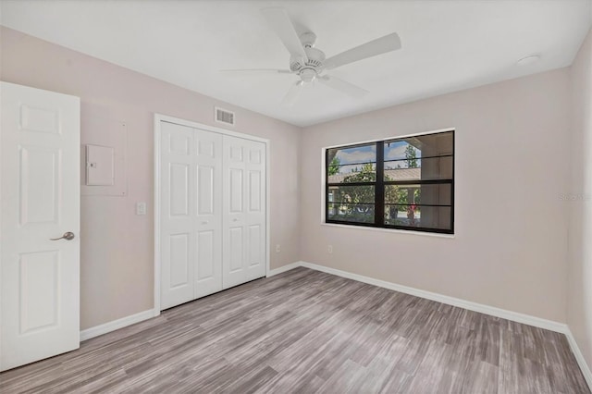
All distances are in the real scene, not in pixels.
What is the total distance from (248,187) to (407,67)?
2599 millimetres

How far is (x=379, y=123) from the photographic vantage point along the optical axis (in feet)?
11.9

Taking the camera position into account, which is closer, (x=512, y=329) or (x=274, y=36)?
(x=274, y=36)

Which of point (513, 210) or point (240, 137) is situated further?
point (240, 137)

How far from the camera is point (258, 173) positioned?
3922 mm

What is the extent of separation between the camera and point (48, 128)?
78.3 inches

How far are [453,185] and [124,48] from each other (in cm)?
388

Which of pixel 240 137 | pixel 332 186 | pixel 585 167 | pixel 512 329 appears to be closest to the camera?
pixel 585 167

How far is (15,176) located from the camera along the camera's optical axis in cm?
186

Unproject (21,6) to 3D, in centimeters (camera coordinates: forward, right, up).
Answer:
(169, -195, 135)

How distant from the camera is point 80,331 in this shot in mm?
2225

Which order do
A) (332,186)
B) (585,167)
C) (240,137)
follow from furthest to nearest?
(332,186), (240,137), (585,167)

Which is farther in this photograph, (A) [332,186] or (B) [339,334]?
(A) [332,186]

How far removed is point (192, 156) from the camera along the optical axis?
3068 mm

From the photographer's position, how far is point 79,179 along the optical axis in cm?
214

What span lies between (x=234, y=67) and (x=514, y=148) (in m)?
3.14

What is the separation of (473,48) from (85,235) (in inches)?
155

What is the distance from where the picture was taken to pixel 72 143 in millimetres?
2094

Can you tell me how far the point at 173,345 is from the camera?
218 cm

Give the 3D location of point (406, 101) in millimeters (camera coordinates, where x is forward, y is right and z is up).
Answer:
(3307, 1538, 1332)

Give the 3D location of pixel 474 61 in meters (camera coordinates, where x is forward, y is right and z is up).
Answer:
(2.29, 1.72, 1.31)

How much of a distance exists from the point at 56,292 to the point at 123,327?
73 centimetres

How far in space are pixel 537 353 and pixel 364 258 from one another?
2.03 metres
